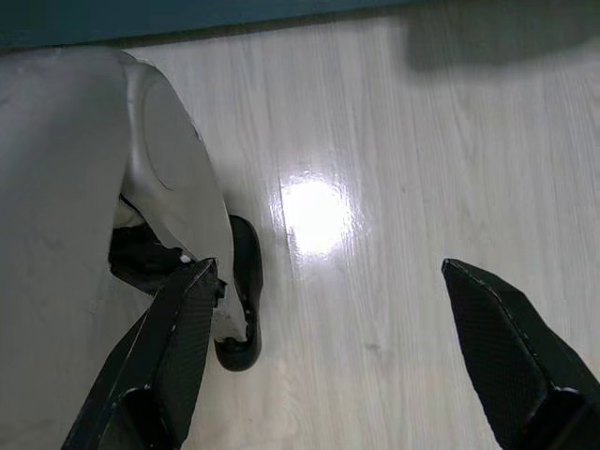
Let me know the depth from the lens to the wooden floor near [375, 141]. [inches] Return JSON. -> {"estimate_in": 20.6}
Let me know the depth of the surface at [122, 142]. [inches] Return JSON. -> {"estimate_in": 6.3}
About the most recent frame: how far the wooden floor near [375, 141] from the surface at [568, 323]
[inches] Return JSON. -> {"estimate_in": 14.6}
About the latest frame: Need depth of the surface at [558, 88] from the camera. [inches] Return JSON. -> {"estimate_in": 21.1}
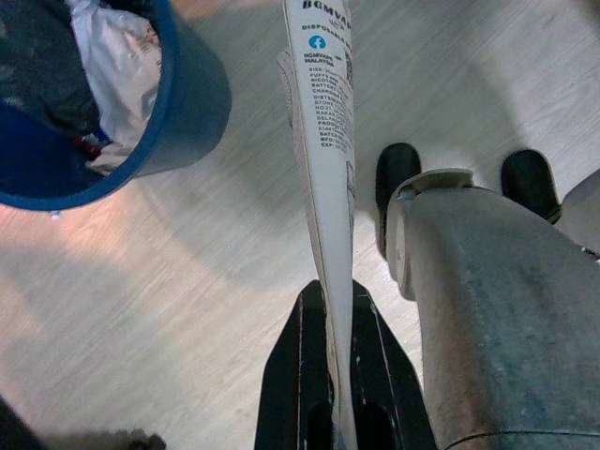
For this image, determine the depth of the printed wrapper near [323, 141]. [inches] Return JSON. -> {"estimate_in": 3.9}
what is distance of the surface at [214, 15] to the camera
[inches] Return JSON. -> {"estimate_in": 22.4}
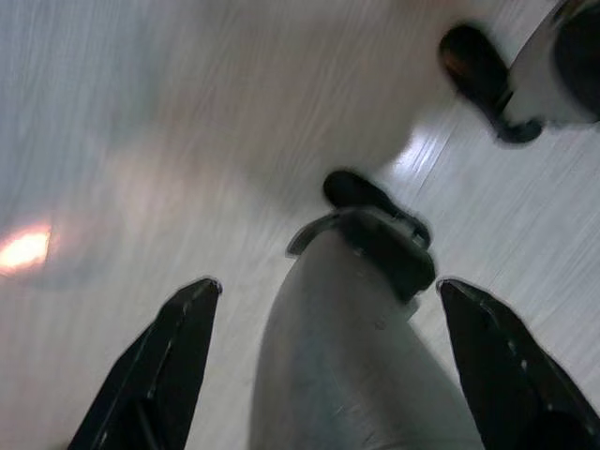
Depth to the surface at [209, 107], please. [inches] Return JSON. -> {"estimate_in": 22.6}
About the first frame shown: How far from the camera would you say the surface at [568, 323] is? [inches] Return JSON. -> {"estimate_in": 20.8}
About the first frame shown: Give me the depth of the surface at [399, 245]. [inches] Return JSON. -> {"estimate_in": 20.7}
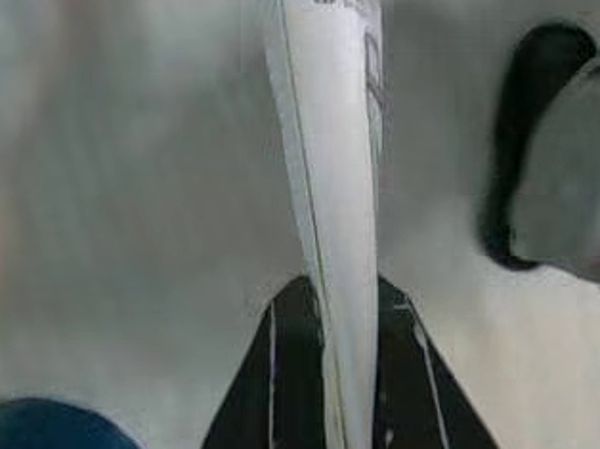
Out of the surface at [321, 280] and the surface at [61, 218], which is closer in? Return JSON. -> {"estimate": "surface at [321, 280]"}
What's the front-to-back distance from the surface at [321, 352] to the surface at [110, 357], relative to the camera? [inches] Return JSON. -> {"estimate_in": 26.0}
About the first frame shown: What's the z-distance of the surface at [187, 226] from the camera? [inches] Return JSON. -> {"estimate_in": 8.6}
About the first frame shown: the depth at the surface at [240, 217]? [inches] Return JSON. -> {"estimate_in": 20.2}
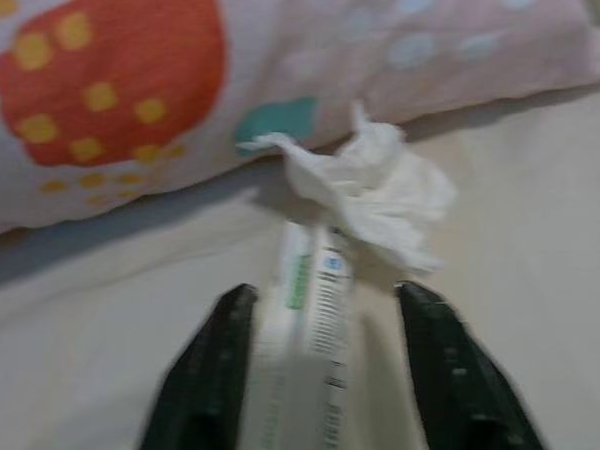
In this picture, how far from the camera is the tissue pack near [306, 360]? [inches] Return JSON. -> {"estimate_in": 6.1}
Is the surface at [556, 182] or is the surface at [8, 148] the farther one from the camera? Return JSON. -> {"estimate": "surface at [556, 182]"}
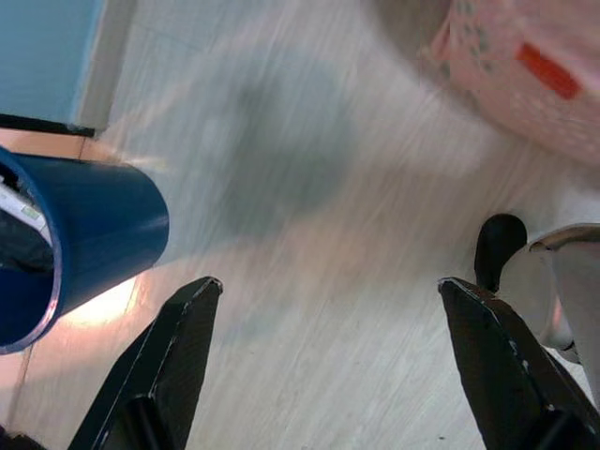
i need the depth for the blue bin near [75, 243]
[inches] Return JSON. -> {"estimate_in": 17.9}
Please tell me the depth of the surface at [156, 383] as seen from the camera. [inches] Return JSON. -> {"estimate_in": 2.7}
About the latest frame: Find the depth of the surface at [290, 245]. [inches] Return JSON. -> {"estimate_in": 25.5}
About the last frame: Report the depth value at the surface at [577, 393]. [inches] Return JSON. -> {"estimate_in": 2.7}
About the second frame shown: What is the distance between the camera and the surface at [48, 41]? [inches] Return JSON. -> {"estimate_in": 17.7}
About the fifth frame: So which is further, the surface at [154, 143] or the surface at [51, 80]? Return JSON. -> {"estimate": "surface at [154, 143]"}
